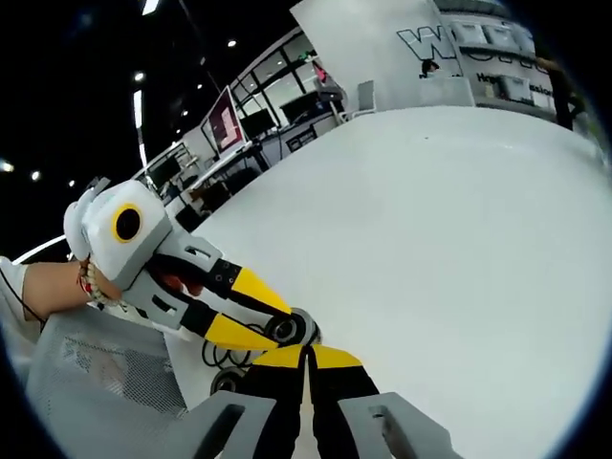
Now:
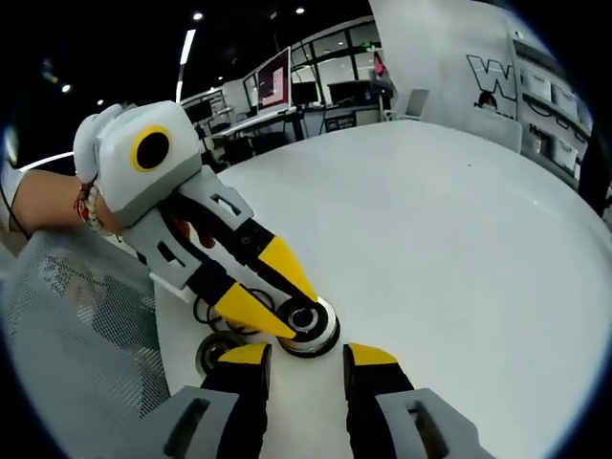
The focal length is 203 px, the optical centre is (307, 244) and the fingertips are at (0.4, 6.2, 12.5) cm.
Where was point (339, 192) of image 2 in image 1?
[306, 210]
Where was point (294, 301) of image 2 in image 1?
[276, 319]
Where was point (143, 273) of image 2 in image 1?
[153, 333]
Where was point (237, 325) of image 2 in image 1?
[239, 358]
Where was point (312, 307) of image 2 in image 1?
[290, 319]
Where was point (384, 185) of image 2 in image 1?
[346, 189]
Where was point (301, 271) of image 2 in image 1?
[270, 290]
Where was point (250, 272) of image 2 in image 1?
[233, 304]
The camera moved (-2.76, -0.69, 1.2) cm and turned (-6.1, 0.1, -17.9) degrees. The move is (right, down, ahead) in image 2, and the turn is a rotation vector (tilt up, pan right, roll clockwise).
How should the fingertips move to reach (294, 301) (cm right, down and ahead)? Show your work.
Same point in image 1: (276, 319)
Lens distortion: small
Corrected for the turn = (276, 319) rotated by (6.1, -0.1, 17.9) degrees = (259, 283)
Parallax in x = 259 − 294 = -35 px
Pixels from centre = 259 − 307 = -48 px
Depth = (focal length × move right − pixels from centre × move ahead) ÷ parallax = (203 × (-2.76) − (-48) × 1.2) ÷ (-35) = (-560.28 − (-57.6)) ÷ (-35) = -502.68 ÷ (-35) = 14.4 cm
Right of the camera ≈ -1.0 cm
Down from the camera ≈ 4.2 cm
Offset = (right, down, depth) − fingertips = (-1.0, 4.2, 14.4) − (0.4, 6.2, 12.5) = (-1.4, -2.0, 1.9) cm
Is that point where the fingertips would close? no
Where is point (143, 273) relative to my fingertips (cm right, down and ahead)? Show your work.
Same point in image 1: (153, 333)
Lens distortion: too large to triangulate
Depth by eye ≈ 21.7 cm
Right of the camera ≈ -23.3 cm
Down from the camera ≈ 4.0 cm
Offset = (right, down, depth) − fingertips = (-23.3, 4.0, 21.7) − (0.4, 6.2, 12.5) = (-23.7, -2.2, 9.2) cm
Is that point where the fingertips would close? no
